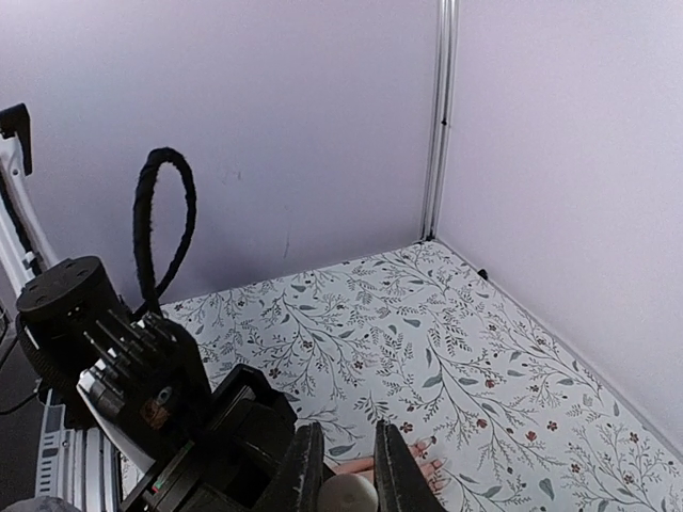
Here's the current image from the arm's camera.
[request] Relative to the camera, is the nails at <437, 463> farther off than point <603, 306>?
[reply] no
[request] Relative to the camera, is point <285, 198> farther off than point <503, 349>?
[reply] yes
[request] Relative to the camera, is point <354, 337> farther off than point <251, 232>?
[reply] no
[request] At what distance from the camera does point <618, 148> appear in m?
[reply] about 0.405 m
